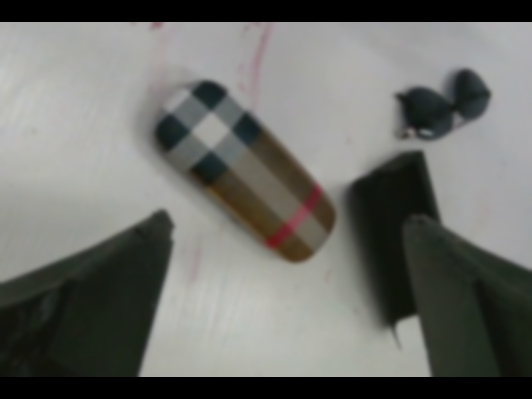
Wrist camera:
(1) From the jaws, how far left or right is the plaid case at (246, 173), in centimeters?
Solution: left by 3.4 centimetres
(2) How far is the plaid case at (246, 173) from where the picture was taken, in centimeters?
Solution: 27.9 centimetres
